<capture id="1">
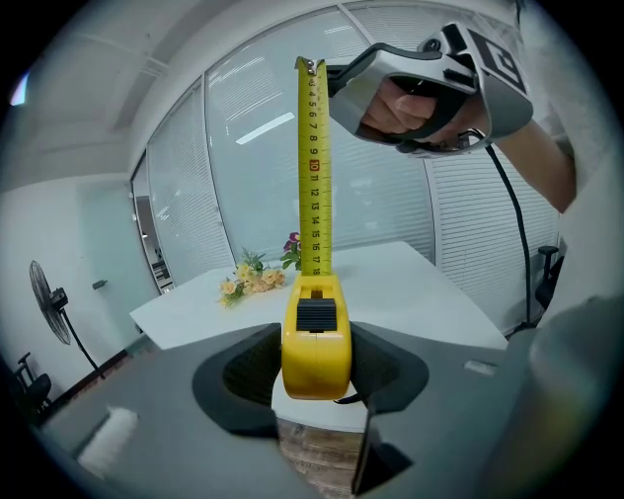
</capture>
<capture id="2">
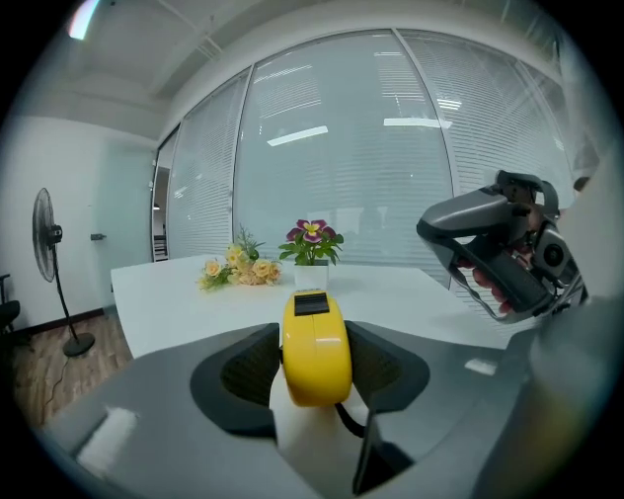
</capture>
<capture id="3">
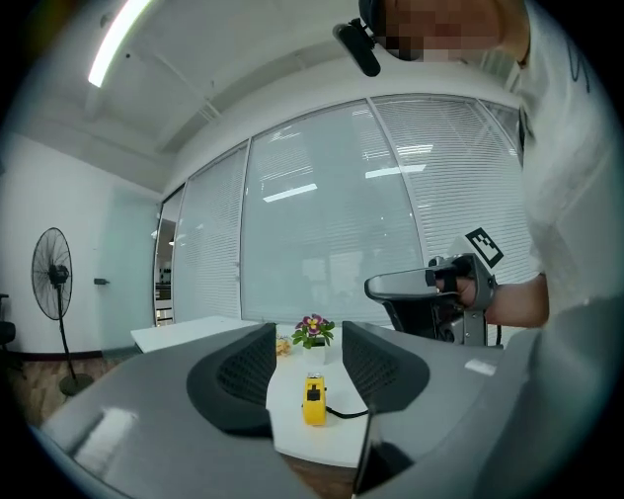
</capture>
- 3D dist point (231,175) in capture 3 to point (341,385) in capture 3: 1596 mm
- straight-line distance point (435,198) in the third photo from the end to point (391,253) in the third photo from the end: 329 mm
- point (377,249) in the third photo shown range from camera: 710 mm
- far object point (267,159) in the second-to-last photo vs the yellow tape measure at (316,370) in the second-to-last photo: point (267,159) in the second-to-last photo
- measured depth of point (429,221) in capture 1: 537 mm
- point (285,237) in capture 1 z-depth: 750 mm
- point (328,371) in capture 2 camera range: 66 mm
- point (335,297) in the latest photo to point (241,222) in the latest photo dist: 827 mm
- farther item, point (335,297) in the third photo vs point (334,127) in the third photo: point (334,127) in the third photo
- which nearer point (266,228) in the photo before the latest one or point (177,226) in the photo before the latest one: point (266,228) in the photo before the latest one
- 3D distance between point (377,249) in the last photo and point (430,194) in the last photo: 436 mm
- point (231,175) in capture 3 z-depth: 1199 mm
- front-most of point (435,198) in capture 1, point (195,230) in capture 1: point (435,198) in capture 1
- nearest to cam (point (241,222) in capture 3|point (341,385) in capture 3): point (341,385) in capture 3
